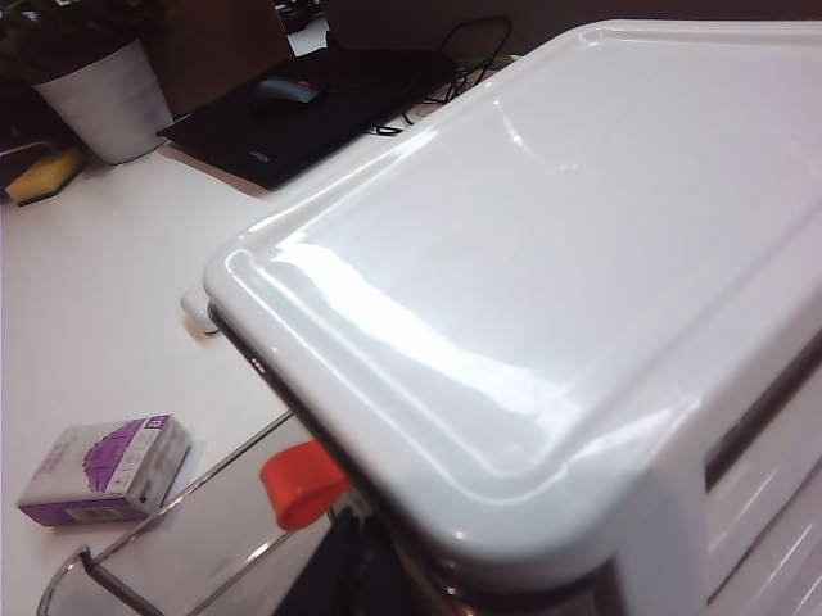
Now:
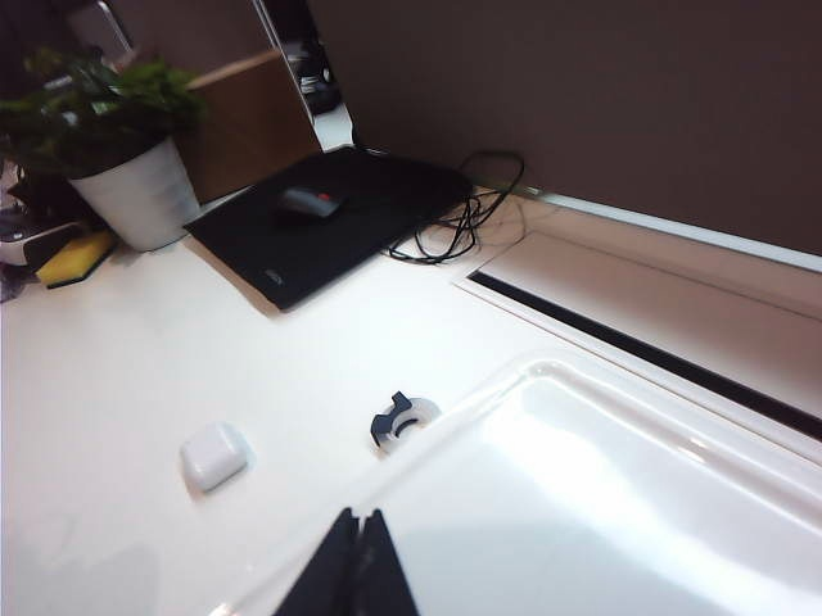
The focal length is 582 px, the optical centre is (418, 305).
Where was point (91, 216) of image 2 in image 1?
[59, 129]
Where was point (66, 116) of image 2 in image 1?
[27, 14]
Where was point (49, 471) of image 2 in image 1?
[42, 344]
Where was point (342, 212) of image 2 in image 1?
[323, 97]
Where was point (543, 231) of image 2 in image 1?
hidden
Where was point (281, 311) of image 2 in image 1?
[269, 190]
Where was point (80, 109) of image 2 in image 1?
[42, 6]
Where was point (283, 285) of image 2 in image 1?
[269, 162]
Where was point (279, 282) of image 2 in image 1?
[264, 161]
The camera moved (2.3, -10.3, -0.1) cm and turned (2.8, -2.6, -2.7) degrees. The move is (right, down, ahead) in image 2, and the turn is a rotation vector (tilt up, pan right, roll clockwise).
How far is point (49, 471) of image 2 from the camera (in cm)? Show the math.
Same point in image 1: (42, 344)
Lens distortion: small
With the camera's turn undone = (42, 344) rotated by (-2.8, 2.6, 2.7) degrees = (75, 354)
Parallax in y = 354 - 471 = -117 px
Pixels from centre = 354 - 305 = 49 px
Depth = (focal length · move down - pixels from centre · move ahead) / parallax = (582 · (-10.3) - 49 · (-0.1)) / (-117) = (-5994.6 - (-4.9)) / (-117) = -5989.7 / (-117) = 51.2 cm
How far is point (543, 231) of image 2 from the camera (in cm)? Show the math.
Same point in image 1: hidden, so can't triangulate
Depth by eye ≈ 58.7 cm
